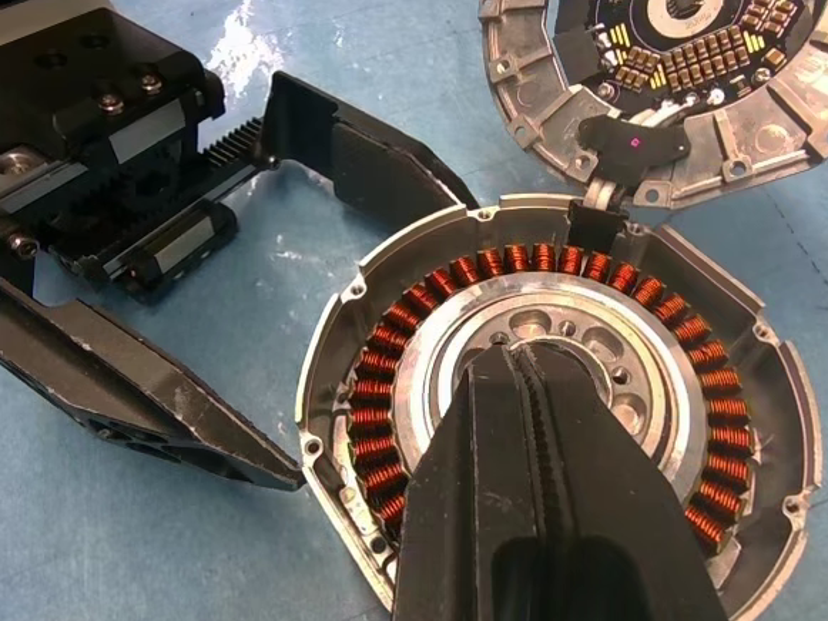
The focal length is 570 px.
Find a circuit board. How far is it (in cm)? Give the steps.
Pixel: (679, 30)
Edges: (592, 37), (804, 37)
Apparent span = 804 - 592 = 212 px
Physical span ≈ 4.0 cm
Distance from the camera = focal length · physical span / apparent span = 570 · 4.0 / 212 = 10.8 cm
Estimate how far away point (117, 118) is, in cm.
12.2
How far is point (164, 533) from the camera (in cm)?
12.9
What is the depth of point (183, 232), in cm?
15.2
